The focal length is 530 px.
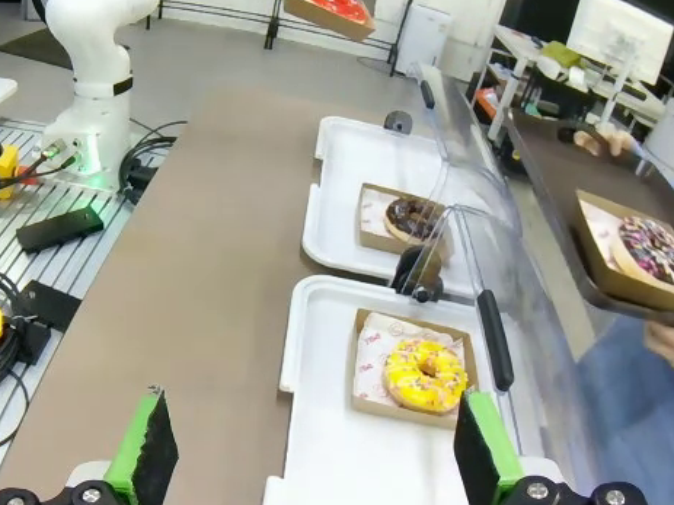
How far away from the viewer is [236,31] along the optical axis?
4.102m

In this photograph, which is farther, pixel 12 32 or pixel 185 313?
pixel 12 32

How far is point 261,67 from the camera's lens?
354.0cm

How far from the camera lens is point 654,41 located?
2499 millimetres

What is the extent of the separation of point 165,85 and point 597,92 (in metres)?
2.649

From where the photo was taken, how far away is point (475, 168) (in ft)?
2.082

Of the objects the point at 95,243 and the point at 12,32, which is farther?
the point at 12,32

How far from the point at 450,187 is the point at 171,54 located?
336.9 centimetres

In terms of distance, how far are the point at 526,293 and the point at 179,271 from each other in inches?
16.03

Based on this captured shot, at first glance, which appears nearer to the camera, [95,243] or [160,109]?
[95,243]

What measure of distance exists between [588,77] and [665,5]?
1752 millimetres

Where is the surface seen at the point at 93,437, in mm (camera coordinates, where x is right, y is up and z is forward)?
(-225, -175, 438)

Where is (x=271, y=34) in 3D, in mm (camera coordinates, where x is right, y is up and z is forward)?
(-497, 1742, 3944)

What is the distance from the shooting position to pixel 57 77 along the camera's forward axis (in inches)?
117.07

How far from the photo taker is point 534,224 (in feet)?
9.093

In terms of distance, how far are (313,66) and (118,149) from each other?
10.085 ft

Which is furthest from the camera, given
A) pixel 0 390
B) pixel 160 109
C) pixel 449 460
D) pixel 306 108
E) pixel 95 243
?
pixel 160 109

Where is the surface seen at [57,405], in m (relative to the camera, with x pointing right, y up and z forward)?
(-0.270, -0.150, 0.449)

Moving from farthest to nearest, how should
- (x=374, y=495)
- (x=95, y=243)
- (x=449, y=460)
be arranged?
1. (x=95, y=243)
2. (x=449, y=460)
3. (x=374, y=495)

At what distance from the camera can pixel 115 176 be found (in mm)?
961

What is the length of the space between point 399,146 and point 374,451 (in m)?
0.667

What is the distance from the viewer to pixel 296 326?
58.5 cm

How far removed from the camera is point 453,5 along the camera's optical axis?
3900mm
